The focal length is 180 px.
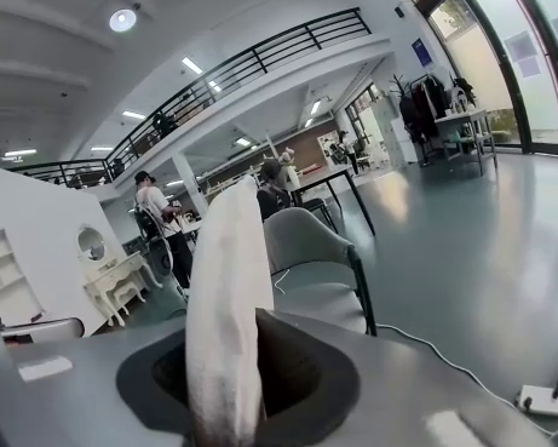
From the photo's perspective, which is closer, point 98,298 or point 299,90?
point 98,298

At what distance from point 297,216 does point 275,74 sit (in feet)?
11.62

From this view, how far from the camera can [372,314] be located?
548 mm

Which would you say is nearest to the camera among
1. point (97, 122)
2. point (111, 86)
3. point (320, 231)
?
point (320, 231)

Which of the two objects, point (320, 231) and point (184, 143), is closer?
point (320, 231)

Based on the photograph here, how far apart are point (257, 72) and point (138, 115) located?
5.44 metres

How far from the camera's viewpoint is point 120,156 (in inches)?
161.50

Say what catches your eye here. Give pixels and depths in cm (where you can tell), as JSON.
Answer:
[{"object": "chair", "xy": [317, 254], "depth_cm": 80.8}, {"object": "cushion", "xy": [228, 279]}]

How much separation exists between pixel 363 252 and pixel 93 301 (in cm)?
350.3

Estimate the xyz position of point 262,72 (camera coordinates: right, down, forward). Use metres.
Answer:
(-0.251, -3.250, 3.255)

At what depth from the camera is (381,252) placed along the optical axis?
151.9cm

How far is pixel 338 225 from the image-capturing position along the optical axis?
8.003ft

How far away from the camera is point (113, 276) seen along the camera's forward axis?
1895 mm

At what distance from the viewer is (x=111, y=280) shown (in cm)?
185.8

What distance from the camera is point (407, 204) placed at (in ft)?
7.02

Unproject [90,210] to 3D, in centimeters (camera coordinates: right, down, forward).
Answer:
(-316.2, -21.8, 211.7)

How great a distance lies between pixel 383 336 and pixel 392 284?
41.7cm

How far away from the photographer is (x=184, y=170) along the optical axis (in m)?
3.74
